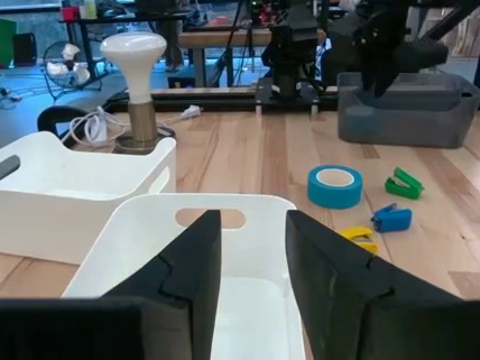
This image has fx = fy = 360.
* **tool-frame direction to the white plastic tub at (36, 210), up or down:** down
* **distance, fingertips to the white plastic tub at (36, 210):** 10.5 inches
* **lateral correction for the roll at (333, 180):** right
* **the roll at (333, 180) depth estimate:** 16.6 inches
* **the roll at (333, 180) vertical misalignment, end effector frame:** 4.3 inches down
